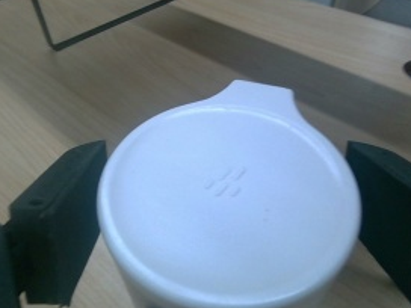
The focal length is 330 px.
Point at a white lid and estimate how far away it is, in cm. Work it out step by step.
Position in the image: (227, 200)
Endpoints: (117, 267), (349, 165)
Apparent span = sqrt((349 - 117)^2 + (267 - 165)^2) = 253 px
Actual span: about 5.8 cm
Depth = focal length * actual span / apparent span = 330 * 5.8 / 253 = 7.6 cm
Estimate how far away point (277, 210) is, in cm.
7.2
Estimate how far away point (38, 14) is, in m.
0.512
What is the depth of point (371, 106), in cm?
36.7
